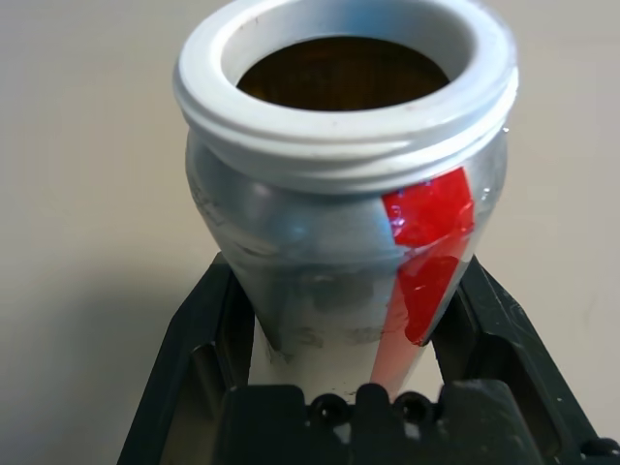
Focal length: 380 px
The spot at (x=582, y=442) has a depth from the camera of 6.0 cm.
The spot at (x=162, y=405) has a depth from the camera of 6.8 cm.
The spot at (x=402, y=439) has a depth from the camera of 5.5 cm.
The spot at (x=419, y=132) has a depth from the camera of 5.0 cm.
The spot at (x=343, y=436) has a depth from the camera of 5.6 cm.
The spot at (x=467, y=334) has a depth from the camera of 8.2 cm.
